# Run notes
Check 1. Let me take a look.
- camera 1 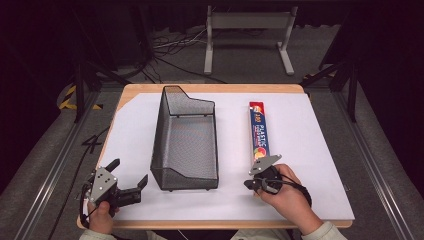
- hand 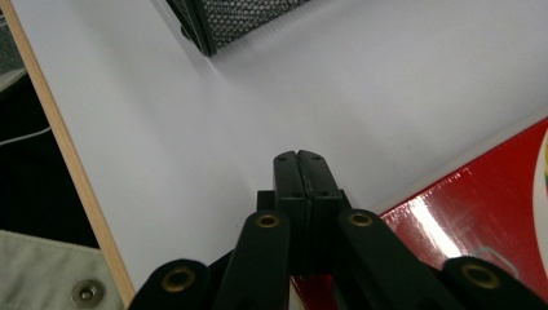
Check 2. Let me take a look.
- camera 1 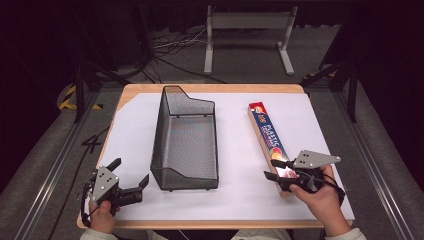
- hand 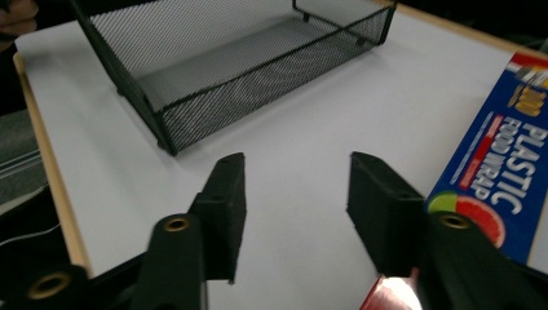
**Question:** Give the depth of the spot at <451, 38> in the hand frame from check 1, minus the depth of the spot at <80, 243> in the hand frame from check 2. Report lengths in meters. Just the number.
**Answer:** -0.036

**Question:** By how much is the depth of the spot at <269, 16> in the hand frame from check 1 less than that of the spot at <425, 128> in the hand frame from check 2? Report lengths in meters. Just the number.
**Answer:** 0.116

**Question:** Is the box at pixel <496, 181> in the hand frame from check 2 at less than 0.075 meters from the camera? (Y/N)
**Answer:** N.

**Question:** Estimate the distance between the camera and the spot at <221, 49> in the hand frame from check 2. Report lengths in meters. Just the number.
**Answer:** 0.389

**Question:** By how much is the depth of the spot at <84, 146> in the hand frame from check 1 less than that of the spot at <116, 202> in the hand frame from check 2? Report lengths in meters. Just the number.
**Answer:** 0.077

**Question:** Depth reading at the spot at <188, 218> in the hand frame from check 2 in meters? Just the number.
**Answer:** 0.069

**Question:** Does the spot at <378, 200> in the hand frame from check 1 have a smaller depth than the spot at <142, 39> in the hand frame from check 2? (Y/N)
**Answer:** Y.

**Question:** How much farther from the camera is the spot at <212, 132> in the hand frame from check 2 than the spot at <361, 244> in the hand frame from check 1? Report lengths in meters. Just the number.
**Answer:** 0.204

